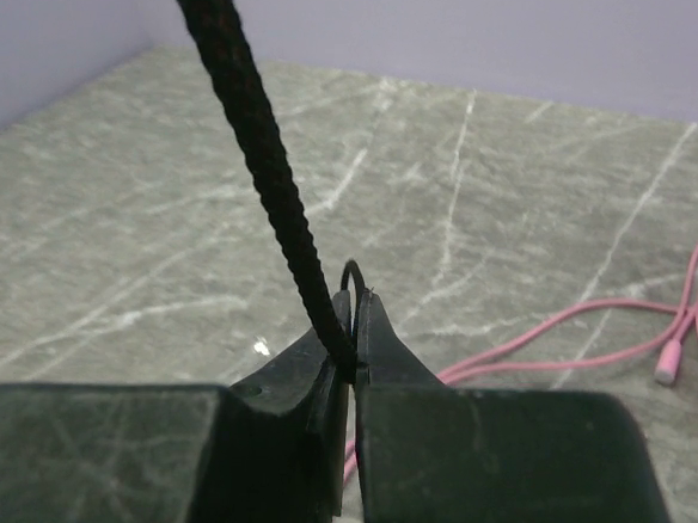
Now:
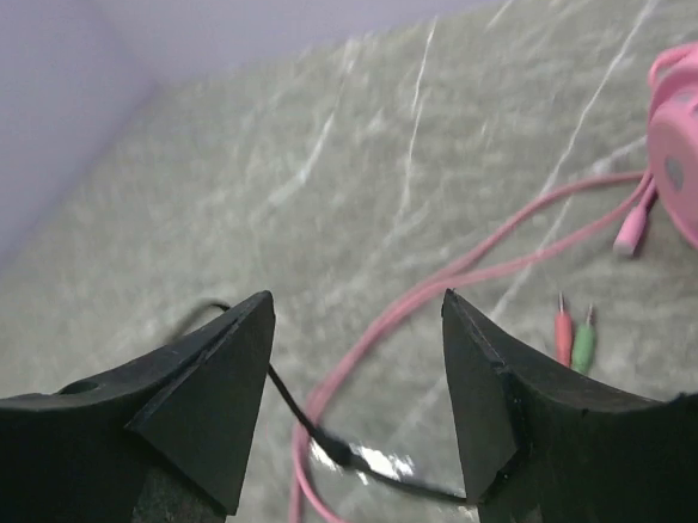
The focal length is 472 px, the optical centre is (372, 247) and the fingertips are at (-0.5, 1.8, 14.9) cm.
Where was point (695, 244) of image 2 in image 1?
out of view
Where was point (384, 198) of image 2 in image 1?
[422, 256]
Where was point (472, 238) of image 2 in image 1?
[515, 324]
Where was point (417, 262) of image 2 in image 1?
[459, 332]
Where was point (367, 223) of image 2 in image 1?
[404, 277]
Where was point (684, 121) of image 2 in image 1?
out of view
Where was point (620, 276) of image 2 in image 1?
[656, 400]
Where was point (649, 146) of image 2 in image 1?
out of view
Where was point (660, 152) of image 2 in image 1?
out of view
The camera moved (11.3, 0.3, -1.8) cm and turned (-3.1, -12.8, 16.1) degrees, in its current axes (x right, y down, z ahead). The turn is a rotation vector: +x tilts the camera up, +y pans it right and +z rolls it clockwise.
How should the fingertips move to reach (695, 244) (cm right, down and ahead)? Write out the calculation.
In image 1: out of view, so can't triangulate
Depth by eye ≈ 24.0 cm
Right of the camera ≈ 16.6 cm
Down from the camera ≈ -0.2 cm
From the fingertips = (right, down, depth) − fingertips = (16.6, -0.2, 24.0) − (-0.5, 1.8, 14.9) = (17.1, -2.0, 9.1) cm
Would the fingertips close on that exact spot? no
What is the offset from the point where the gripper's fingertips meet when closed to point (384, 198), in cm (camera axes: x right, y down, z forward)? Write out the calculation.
In image 1: (422, 256)
Lens distortion: small
Without the rotation = (422, 256) rotated by (3.1, 12.8, -16.1) degrees = (529, 200)
Disparity in x = 529 − 384 = 145 px
Pixels from centre = 529 − 372 = 157 px
Depth = (focal length × move right − pixels from centre × move ahead) / disparity = (472 × 11.3 − 157 × (-1.8)) / 145 = (5333.6 − (-282.6)) / 145 = 5616.2 / 145 = 38.7 cm
Right of the camera = (x − centre x) × depth / focal length = (384 − 372) × 38.7 / 472 = 1.0 cm
Down from the camera = (y − centre y) × depth / focal length = (198 − 247) × 38.7 / 472 = -4.0 cm
From the fingertips = (right, down, depth) − fingertips = (1.0, -4.0, 38.7) − (-0.5, 1.8, 14.9) = (1.5, -5.8, 23.8) cm
Would the fingertips close on that exact spot? no
